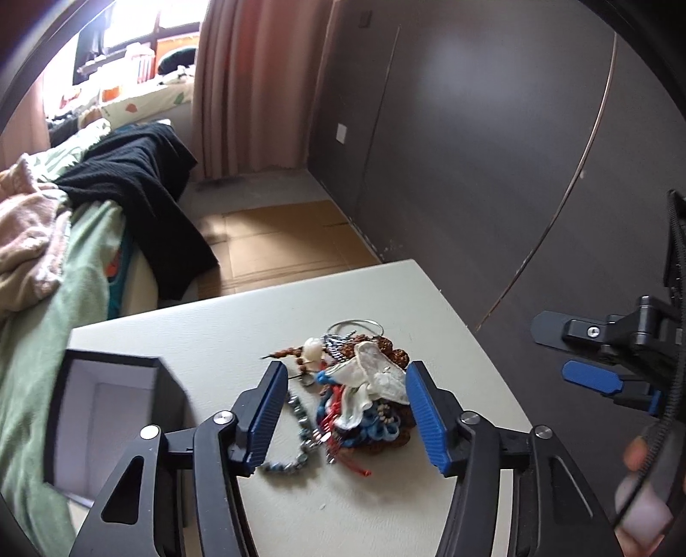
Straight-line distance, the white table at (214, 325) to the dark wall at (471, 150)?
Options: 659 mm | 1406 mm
659 mm
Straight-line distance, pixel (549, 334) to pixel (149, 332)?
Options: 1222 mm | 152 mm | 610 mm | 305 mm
305 mm
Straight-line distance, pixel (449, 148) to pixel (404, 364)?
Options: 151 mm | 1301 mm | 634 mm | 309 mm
634 mm
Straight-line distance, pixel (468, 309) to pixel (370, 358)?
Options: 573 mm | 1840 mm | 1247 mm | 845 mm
573 mm
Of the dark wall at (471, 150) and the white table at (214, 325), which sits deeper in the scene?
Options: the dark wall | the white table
the dark wall
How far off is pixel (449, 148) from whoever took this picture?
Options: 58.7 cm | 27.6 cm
58.7 cm
